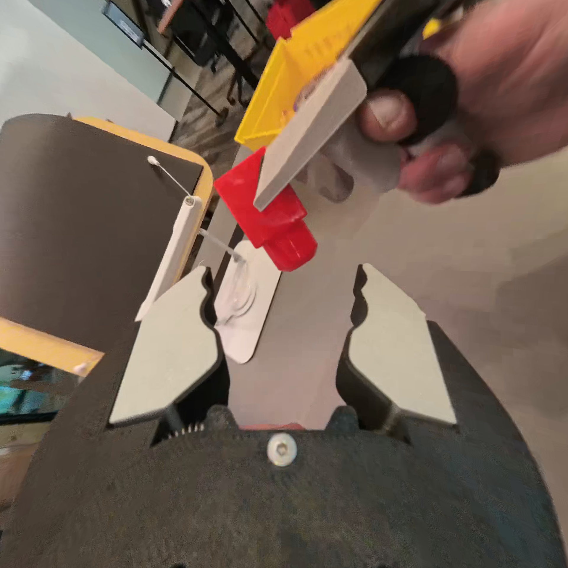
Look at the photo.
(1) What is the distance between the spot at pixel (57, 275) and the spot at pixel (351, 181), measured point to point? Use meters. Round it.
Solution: approx 0.38 m
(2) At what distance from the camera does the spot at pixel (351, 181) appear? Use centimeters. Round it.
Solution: 17 cm from the camera.
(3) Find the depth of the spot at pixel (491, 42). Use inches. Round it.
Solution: 4 in, roughly.
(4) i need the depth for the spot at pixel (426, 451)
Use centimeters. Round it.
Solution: Depth: 5 cm.
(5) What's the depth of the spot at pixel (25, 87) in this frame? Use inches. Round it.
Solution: Around 117 in.
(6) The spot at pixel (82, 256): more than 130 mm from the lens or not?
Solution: Yes.
